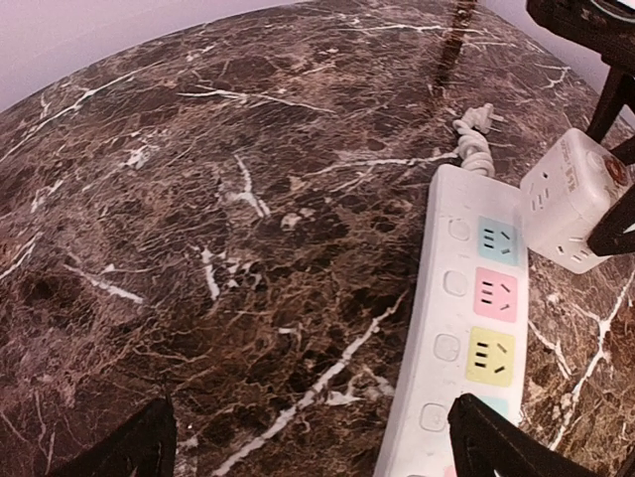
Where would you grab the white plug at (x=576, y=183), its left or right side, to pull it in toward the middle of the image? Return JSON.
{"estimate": "left"}

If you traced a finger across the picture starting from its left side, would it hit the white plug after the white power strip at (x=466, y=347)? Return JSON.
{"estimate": "yes"}

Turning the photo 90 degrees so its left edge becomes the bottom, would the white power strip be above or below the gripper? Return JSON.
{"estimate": "above"}

